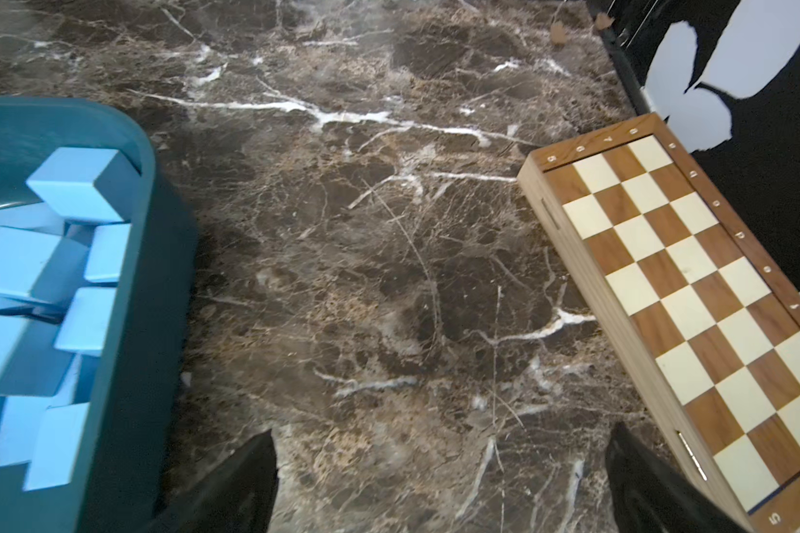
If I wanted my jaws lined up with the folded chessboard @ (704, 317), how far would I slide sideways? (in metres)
0.166 m to the right

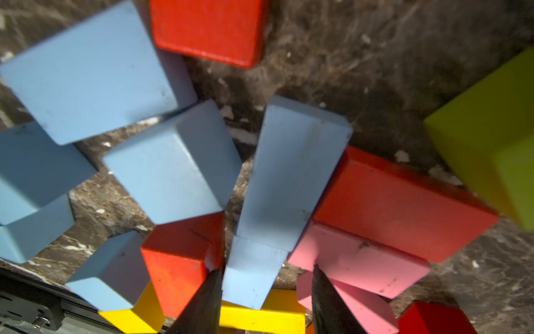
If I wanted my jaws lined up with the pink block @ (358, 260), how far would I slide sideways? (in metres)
0.043 m to the right

